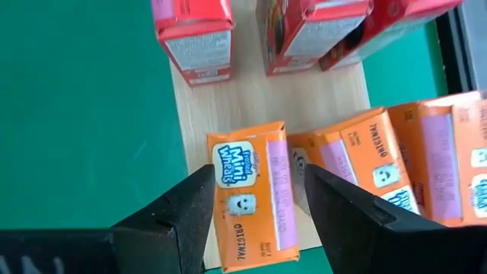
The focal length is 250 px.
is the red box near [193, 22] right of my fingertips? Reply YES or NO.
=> NO
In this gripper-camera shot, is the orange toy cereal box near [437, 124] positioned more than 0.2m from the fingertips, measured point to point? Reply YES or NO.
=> NO
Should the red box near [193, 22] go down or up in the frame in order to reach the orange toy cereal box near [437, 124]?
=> Down
